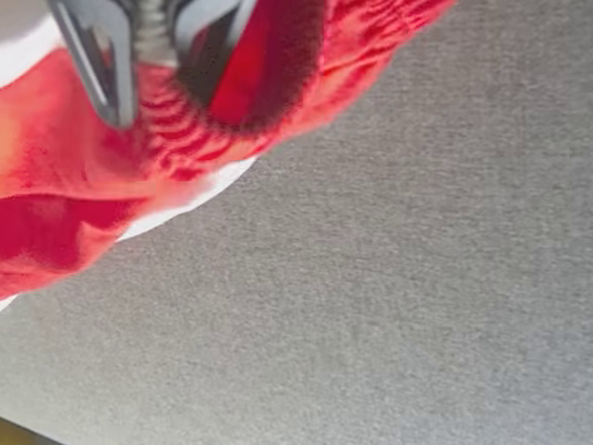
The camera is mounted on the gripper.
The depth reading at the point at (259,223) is 20.4 cm.
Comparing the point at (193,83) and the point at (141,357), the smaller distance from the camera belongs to the point at (193,83).
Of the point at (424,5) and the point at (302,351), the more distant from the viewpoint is the point at (302,351).
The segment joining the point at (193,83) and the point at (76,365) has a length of 24.6 cm.
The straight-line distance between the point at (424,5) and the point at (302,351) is 13.1 cm.
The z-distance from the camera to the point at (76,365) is 30.5 cm.
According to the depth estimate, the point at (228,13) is 8.3 cm from the camera.
